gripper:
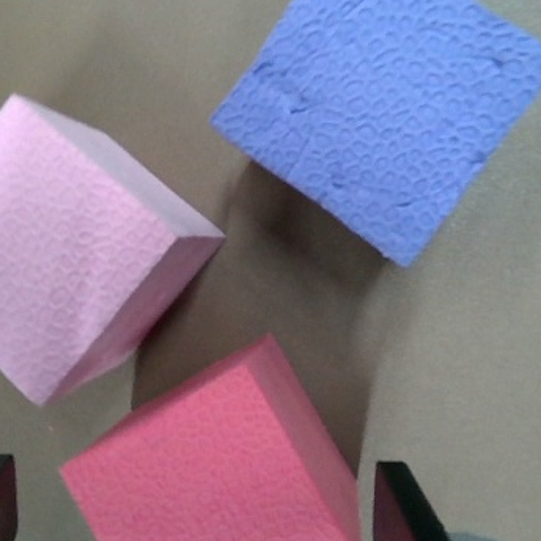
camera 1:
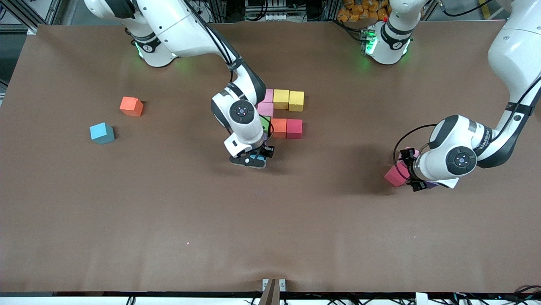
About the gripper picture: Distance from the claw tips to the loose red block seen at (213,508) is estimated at 0.01 m.
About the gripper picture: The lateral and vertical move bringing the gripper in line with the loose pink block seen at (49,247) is 0.04 m to the left and 0.07 m up.
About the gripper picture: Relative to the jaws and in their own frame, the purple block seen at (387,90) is 0.05 m to the right, 0.10 m up and 0.01 m back.
